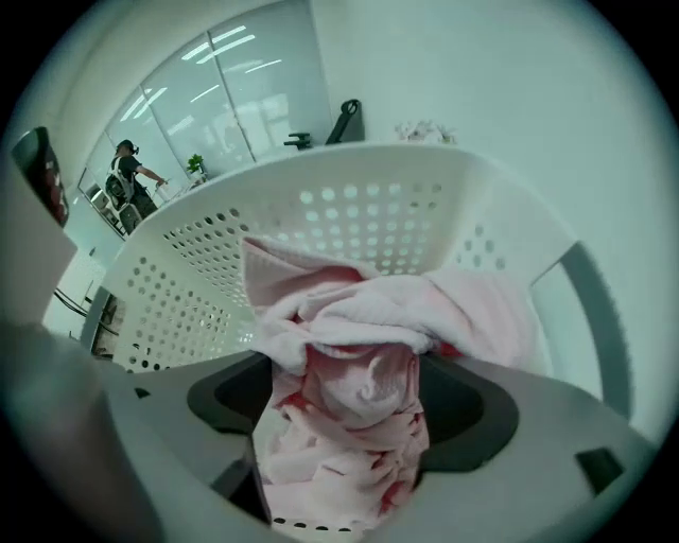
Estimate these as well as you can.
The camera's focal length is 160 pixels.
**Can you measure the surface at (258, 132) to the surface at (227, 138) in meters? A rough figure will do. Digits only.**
0.4

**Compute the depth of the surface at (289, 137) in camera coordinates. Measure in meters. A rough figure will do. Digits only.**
1.6

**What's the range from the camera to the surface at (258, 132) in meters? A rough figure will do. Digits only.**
1.5

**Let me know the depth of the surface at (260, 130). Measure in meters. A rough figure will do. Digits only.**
1.5

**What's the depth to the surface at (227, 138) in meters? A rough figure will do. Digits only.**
1.4

